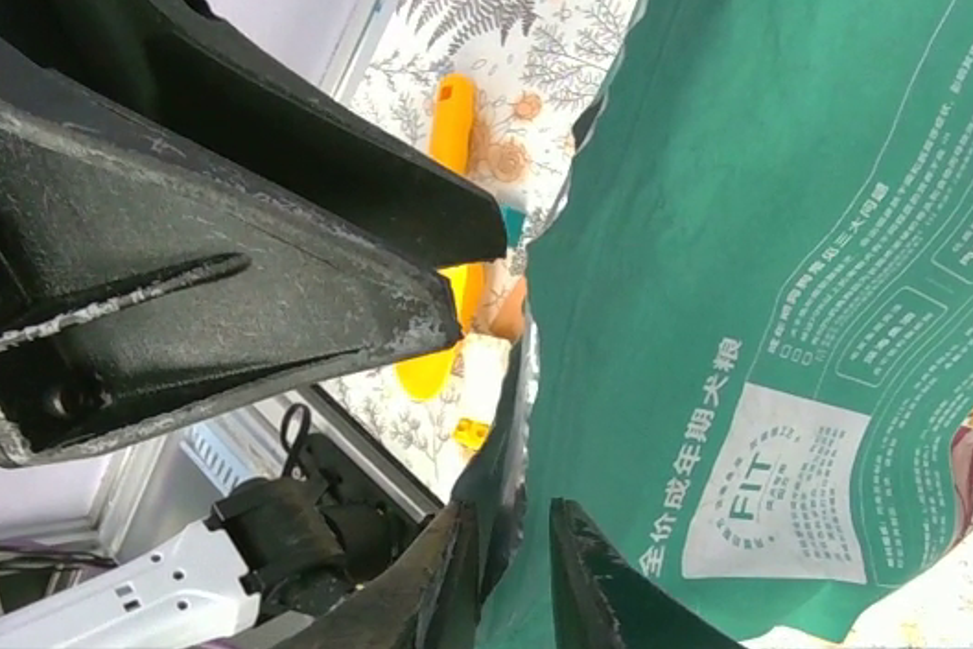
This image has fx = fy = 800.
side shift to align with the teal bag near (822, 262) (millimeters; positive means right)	+76
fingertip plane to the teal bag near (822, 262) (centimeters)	7.2
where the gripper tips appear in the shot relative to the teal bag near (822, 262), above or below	below
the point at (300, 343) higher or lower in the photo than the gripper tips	higher
